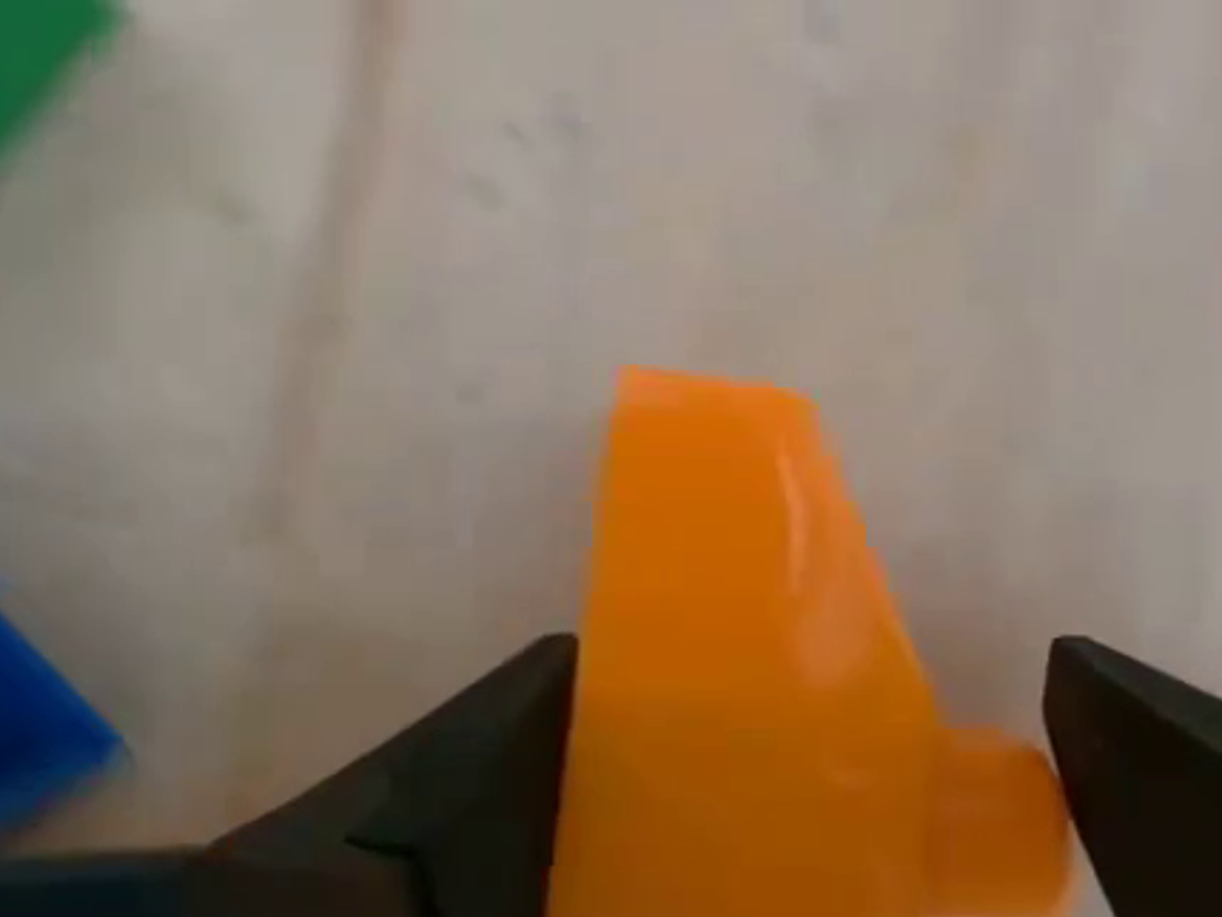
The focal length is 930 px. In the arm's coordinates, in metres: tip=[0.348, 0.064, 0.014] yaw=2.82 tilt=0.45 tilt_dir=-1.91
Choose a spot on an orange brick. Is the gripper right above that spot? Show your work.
Orange brick: pixel (744, 710)
Spot straight below the gripper: (823, 676)
Gap right in the picture ≈ -0.010 m
Gap up in the picture ≈ -0.002 m
Picture right, in the arm's axes = (cos(yaw), sin(yaw)) = (cos(2.82), sin(2.82)) = (-0.949, 0.316)
Picture up, in the arm's axes = (-sin(yaw), cos(yaw)) = (-0.316, -0.949)
Move = gap right × picture right + gap up × picture up = -0.010 × (-0.949, 0.316) + (-0.002) × (-0.316, -0.949) = (0.010, -0.001) m
New position = tip + move = (0.348, 0.064) + (0.010, -0.001) = (0.358, 0.063) m
Distance to move = √(0.010² + (-0.001)²) = 0.010 m
Lined up (within 0.02 m)? 0.010 < 0.02, so yes
